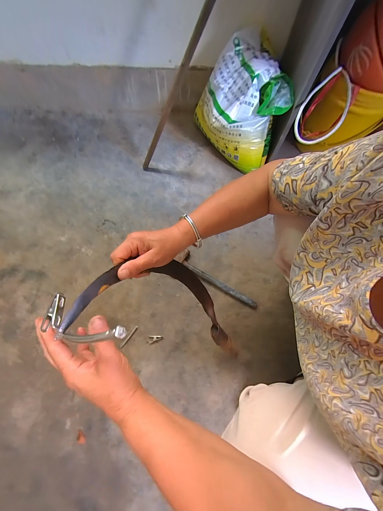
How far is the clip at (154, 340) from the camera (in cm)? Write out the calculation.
Edges: (148, 339), (163, 339)
Real size ≈ 4.8 cm
Size in the image = 163 - 148 = 15 px
Focal length ≈ 200 px
Depth = focal length × real size / size in the image = 200 × 4.8 / 15 = 64.0 cm
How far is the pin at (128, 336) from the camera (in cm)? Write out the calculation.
Edges: (137, 326), (120, 347)
Real size ≈ 8.8 cm
Size in the image = √((137 - 120)² + (347 - 326)²) = 27 px
Depth = focal length × real size / size in the image = 200 × 8.8 / 27 = 65.2 cm
